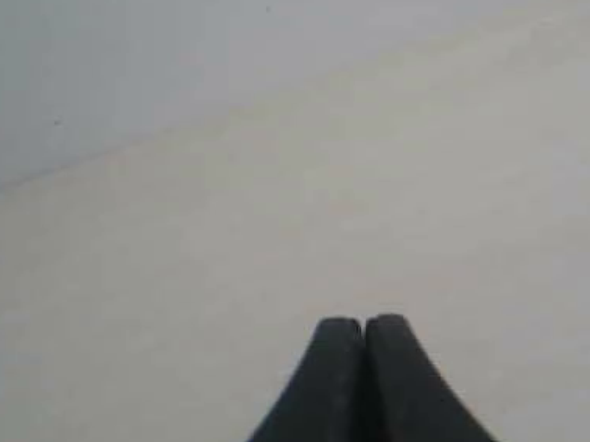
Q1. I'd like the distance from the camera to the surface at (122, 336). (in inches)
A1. approx. 18.9 in

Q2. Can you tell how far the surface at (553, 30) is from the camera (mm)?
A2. approx. 653 mm

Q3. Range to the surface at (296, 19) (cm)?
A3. approx. 69.0 cm

